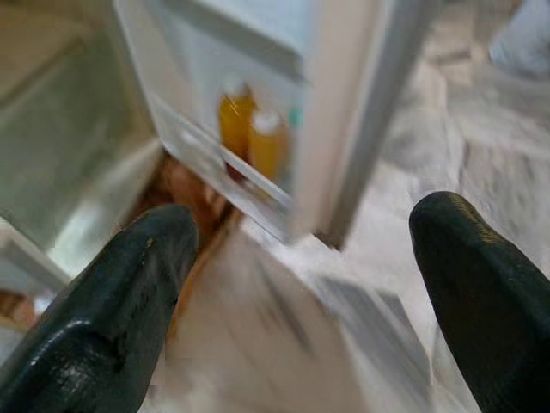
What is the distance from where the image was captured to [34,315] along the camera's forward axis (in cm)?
59.5

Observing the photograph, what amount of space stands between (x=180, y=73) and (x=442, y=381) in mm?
811

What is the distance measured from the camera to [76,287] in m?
0.060

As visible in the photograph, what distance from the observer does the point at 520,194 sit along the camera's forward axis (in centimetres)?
103.9

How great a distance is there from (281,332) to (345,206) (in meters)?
0.421

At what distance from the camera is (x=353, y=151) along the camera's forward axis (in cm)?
42.1

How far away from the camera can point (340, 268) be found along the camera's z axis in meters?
0.878

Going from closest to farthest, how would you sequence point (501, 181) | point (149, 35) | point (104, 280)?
point (104, 280) < point (149, 35) < point (501, 181)

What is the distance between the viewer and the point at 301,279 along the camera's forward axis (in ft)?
2.817

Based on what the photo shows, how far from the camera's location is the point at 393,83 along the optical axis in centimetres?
34.1

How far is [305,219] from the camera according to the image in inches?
19.74

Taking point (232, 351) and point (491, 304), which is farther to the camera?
point (232, 351)

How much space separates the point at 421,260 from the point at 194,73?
0.588 metres

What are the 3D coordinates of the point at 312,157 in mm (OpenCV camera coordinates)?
(43, -51, 403)

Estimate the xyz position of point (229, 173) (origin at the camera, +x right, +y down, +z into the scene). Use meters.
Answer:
(-0.077, -0.047, 0.583)

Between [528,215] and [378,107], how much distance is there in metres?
0.887

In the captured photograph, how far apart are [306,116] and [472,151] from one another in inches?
39.44

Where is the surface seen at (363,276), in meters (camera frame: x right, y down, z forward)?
(0.218, 0.186, 0.868)

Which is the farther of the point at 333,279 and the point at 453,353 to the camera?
the point at 333,279

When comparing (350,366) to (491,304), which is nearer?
(491,304)

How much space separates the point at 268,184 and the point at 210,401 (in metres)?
0.486

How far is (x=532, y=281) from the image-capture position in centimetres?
6.2

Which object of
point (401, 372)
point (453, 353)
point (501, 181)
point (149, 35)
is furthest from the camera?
point (501, 181)
